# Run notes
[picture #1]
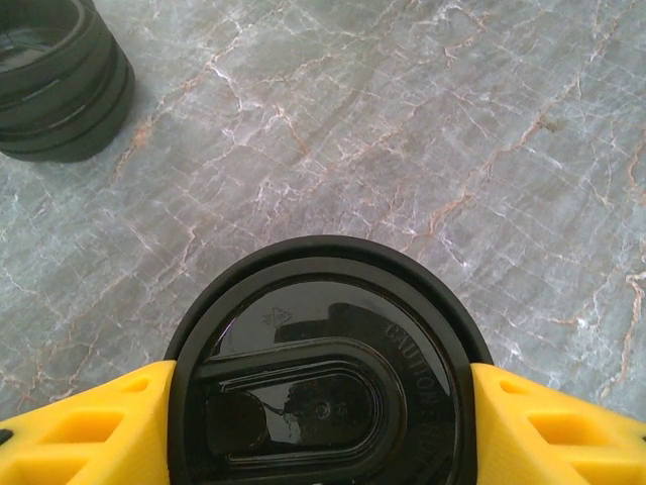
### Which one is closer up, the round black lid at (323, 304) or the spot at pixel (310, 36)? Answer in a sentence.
Of the round black lid at (323, 304) and the spot at pixel (310, 36), the camera is closer to the round black lid at (323, 304).

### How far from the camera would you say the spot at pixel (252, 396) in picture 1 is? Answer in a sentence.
The spot at pixel (252, 396) in picture 1 sits 0.090 meters from the camera.

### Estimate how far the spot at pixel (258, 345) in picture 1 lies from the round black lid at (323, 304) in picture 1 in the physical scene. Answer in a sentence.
Measured in 3D, the distance from the round black lid at (323, 304) in picture 1 to the spot at pixel (258, 345) in picture 1 is 0.018 meters.

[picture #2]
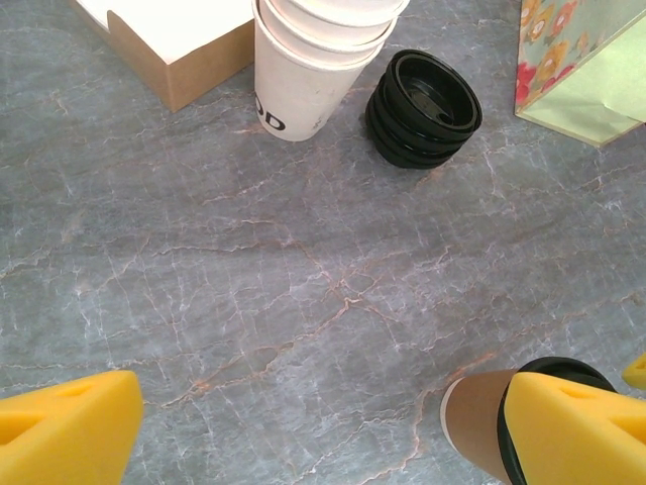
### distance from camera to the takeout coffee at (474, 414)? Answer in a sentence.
In this image, the depth of the takeout coffee at (474, 414) is roughly 0.259 meters.

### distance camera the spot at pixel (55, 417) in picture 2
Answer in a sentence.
The spot at pixel (55, 417) in picture 2 sits 0.068 meters from the camera.

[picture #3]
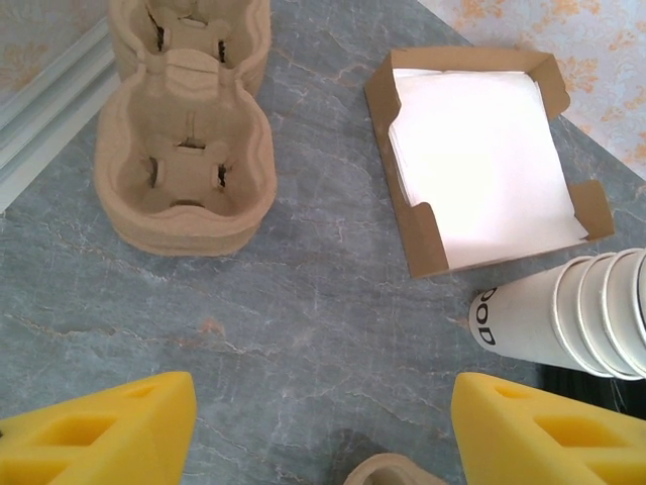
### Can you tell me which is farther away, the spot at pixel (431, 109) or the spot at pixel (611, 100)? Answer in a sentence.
Ranking the spot at pixel (431, 109) and the spot at pixel (611, 100) by depth, the farther comes out as the spot at pixel (611, 100).

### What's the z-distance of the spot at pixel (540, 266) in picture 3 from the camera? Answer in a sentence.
The distance between the lens and the spot at pixel (540, 266) in picture 3 is 0.428 meters.

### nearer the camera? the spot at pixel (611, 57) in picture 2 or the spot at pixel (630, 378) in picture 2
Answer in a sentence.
Of the spot at pixel (611, 57) in picture 2 and the spot at pixel (630, 378) in picture 2, the camera is closer to the spot at pixel (630, 378) in picture 2.

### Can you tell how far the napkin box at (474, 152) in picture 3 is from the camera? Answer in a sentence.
The depth of the napkin box at (474, 152) in picture 3 is 0.396 meters.

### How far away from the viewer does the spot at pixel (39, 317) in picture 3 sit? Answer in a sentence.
The estimated depth of the spot at pixel (39, 317) in picture 3 from the camera is 0.278 meters.

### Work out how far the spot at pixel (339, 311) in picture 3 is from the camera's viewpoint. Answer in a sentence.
The spot at pixel (339, 311) in picture 3 sits 0.347 meters from the camera.

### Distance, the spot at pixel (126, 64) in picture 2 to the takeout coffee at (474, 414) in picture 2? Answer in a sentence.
The 3D distance between the spot at pixel (126, 64) in picture 2 and the takeout coffee at (474, 414) in picture 2 comes to 0.373 meters.

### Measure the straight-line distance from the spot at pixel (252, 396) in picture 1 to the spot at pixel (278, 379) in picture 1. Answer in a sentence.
The Euclidean distance from the spot at pixel (252, 396) in picture 1 to the spot at pixel (278, 379) in picture 1 measures 0.007 meters.

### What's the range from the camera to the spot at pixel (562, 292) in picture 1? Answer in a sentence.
The distance from the camera to the spot at pixel (562, 292) in picture 1 is 0.193 meters.

